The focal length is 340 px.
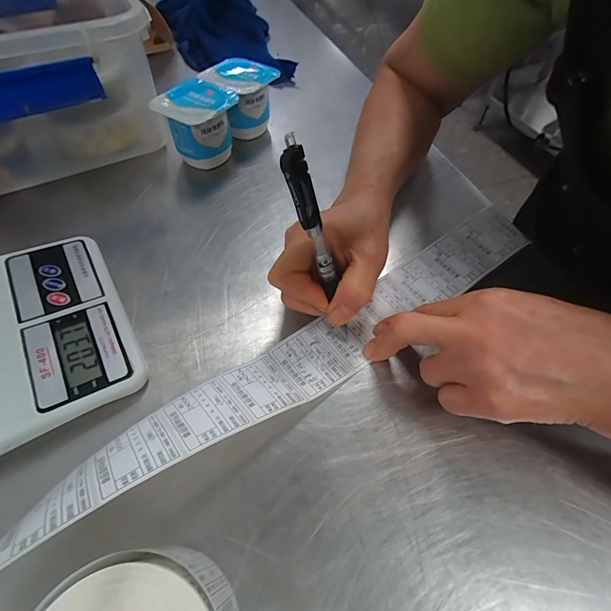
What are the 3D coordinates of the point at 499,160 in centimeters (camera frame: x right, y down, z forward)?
(101.7, -76.2, 179.1)

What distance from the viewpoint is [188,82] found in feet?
1.125

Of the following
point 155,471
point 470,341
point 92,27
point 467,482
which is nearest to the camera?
point 155,471

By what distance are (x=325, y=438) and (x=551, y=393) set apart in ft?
0.421

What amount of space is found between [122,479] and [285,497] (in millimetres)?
92

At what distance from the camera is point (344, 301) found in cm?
22.5

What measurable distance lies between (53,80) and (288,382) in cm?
30.9

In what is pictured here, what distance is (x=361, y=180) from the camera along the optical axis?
0.290 metres

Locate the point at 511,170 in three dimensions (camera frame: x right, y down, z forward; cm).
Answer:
(105.1, -69.0, 174.3)

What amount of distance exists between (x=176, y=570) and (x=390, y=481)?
124mm

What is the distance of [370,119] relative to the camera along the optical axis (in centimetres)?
33.8

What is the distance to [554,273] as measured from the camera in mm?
435

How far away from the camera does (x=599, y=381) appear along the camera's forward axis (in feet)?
0.543

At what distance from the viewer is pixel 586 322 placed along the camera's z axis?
0.175 m

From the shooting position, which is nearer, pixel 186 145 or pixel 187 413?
pixel 187 413

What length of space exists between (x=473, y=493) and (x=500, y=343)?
0.096m

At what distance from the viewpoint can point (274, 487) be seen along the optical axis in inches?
8.14

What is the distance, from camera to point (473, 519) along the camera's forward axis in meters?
0.200

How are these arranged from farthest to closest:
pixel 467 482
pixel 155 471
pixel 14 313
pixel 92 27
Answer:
pixel 92 27 → pixel 14 313 → pixel 467 482 → pixel 155 471

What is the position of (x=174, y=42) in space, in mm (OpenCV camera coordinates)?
(-209, -420, 545)

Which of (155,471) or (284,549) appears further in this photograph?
(284,549)

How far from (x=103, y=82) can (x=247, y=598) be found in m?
0.418

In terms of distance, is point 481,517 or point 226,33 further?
point 226,33
